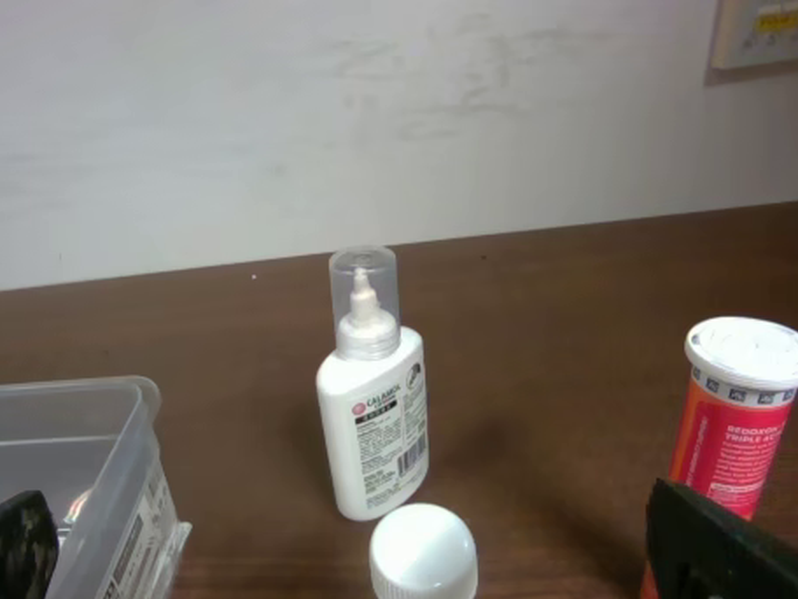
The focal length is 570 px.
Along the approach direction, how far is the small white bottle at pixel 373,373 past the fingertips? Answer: 15.2 centimetres
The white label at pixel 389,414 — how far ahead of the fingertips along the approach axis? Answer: 15.5 centimetres
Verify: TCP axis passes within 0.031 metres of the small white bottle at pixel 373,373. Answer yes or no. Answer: No
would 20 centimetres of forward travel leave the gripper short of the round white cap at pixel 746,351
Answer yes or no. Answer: No
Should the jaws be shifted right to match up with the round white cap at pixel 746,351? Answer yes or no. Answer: Yes
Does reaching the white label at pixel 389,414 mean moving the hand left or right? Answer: Right
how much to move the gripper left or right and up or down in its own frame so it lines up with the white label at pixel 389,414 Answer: 2.9 centimetres right, then 8.5 centimetres down
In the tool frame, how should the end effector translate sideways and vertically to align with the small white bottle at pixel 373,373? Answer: 2.0 centimetres right, then 6.1 centimetres down
